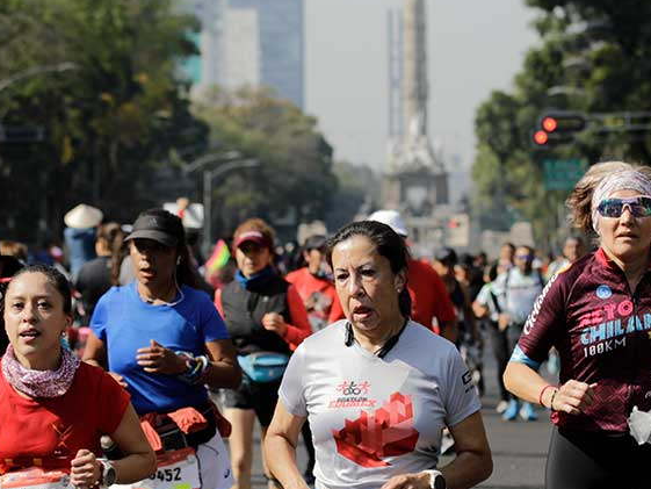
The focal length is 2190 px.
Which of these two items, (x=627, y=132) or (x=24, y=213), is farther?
(x=24, y=213)

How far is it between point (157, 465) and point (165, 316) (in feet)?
3.73

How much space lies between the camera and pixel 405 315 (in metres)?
5.78

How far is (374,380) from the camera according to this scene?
17.9 ft

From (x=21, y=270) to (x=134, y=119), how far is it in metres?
68.9

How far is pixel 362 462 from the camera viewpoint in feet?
18.0

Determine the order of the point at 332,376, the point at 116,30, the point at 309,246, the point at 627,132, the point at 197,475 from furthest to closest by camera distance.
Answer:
the point at 116,30
the point at 627,132
the point at 309,246
the point at 197,475
the point at 332,376

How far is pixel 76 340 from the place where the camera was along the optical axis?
49.7 feet

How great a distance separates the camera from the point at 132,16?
242ft

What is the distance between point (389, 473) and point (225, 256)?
950cm

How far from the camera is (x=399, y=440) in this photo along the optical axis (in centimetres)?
545

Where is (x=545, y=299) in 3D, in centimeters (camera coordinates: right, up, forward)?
(66, -16, 657)

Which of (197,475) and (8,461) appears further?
(197,475)

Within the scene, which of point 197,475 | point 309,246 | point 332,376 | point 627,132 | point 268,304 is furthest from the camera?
point 627,132

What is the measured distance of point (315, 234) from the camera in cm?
1589

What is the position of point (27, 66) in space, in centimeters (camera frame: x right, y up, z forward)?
(-854, 508, 6285)

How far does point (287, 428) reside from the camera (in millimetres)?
5698

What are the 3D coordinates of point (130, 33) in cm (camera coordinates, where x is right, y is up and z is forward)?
(-620, 671, 6981)

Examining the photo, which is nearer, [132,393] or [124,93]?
[132,393]

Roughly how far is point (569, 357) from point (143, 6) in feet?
233

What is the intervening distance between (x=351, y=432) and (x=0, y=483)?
3.26 feet

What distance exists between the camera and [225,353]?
26.1ft

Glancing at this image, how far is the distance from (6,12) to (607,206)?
172 ft
